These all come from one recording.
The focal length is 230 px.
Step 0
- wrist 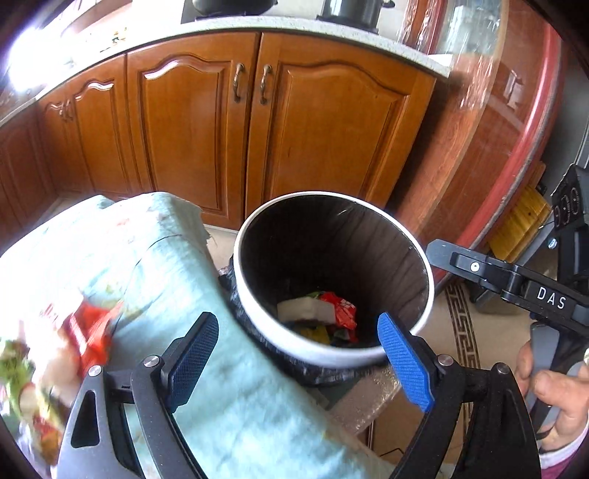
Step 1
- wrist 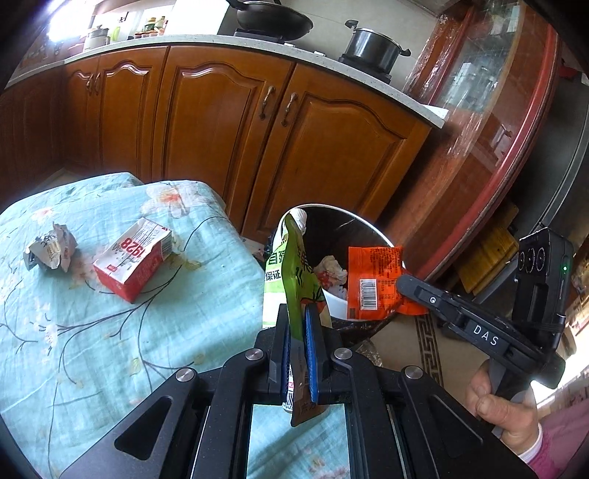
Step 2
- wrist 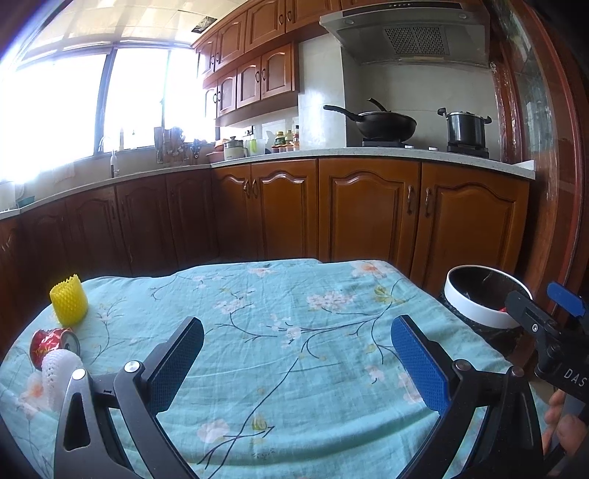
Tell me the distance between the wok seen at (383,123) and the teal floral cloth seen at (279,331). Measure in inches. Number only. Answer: 38.7
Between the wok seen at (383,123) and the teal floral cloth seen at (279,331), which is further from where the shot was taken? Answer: wok
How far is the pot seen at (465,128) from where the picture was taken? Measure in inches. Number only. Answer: 26.4
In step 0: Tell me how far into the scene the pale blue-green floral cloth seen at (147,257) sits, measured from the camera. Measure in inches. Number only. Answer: 7.5
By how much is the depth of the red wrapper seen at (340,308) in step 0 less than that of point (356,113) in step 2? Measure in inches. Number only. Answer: 31.8
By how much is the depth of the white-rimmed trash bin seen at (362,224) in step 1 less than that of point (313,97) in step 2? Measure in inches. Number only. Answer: 29.8
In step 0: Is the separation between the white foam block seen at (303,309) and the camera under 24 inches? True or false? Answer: true
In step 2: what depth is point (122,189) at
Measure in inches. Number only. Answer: 39.7
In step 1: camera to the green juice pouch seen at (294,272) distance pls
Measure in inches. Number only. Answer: 4.7
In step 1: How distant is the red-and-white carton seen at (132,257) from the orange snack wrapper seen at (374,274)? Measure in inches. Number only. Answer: 8.8
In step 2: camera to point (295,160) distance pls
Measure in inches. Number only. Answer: 40.1
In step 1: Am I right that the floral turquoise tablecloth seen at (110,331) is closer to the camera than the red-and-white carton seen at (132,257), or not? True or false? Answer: true
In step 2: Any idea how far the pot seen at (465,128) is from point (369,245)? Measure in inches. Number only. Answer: 27.8
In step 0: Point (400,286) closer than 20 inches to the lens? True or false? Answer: true
